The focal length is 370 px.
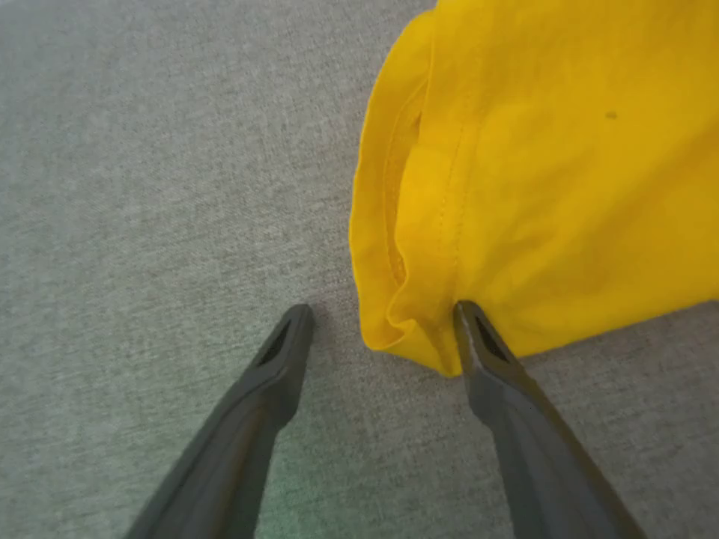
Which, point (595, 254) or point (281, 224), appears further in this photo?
point (281, 224)

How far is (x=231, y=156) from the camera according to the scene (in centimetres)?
13.0

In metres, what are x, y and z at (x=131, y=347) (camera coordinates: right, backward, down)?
(-0.066, -0.115, 0.023)

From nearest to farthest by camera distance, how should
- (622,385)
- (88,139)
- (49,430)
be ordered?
(622,385) → (49,430) → (88,139)

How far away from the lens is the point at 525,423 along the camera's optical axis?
65mm

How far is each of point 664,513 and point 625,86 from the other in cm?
11.7

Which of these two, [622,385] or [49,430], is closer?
[622,385]

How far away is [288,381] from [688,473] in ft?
0.33

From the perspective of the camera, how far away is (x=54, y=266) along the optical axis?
0.13m

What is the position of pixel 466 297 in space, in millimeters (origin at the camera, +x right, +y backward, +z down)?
(29, -99, 8)

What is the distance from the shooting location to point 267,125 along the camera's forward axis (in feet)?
0.43

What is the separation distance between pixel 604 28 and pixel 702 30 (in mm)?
31

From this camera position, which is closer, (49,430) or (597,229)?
(597,229)

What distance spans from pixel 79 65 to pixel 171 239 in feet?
0.37

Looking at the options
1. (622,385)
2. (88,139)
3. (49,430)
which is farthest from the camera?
(88,139)

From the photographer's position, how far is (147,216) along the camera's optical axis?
128 millimetres

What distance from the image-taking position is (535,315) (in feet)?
0.31

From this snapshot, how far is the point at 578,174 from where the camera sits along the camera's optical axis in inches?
3.82

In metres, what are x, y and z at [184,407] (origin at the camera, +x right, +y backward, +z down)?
(-0.048, -0.107, 0.038)

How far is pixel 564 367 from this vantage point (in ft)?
0.30

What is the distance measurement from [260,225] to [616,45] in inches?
4.86

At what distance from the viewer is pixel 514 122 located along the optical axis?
0.344 feet

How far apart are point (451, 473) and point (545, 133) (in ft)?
0.32
